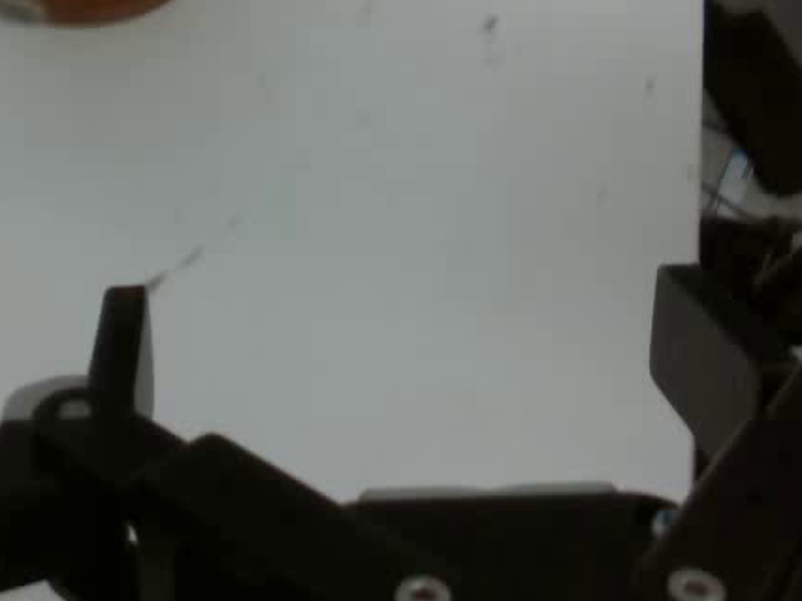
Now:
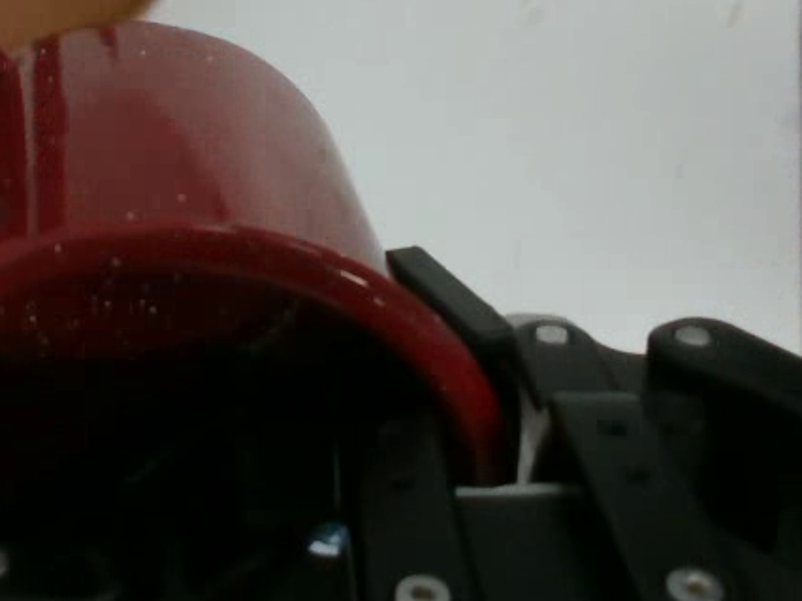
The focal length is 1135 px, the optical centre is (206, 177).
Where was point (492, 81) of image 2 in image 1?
[456, 100]
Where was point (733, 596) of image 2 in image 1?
on the gripper
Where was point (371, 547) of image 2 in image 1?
on the gripper
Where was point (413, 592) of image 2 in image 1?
on the gripper
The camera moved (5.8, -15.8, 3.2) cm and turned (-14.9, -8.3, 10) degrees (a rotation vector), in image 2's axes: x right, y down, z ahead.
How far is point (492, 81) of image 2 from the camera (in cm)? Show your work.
Match in image 1: (456, 100)
Lens distortion: small
Without the rotation = (456, 100) rotated by (14.9, 8.3, -10) degrees = (610, -282)
Disparity in y = -282 - 81 = -363 px
Pixels from centre = -282 - 177 = -459 px
Depth = (focal length · move down - pixels from centre · move ahead) / disparity = (1135 · (-15.8) - (-459) · 3.2) / (-363) = (-17933 - (-1468.8)) / (-363) = -16464.2 / (-363) = 45.4 cm
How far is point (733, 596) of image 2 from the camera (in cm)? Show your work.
Match in image 1: it moves with the camera, so can't triangulate
Depth ≈ 9.1 cm
